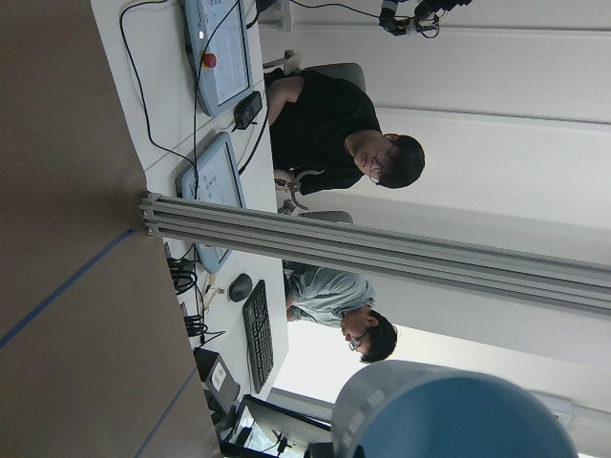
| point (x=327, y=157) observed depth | 178.7 centimeters |
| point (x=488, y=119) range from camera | 231.7 centimeters |
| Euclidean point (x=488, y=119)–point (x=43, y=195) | 226.5 centimeters |
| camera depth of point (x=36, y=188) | 50.1 centimeters |
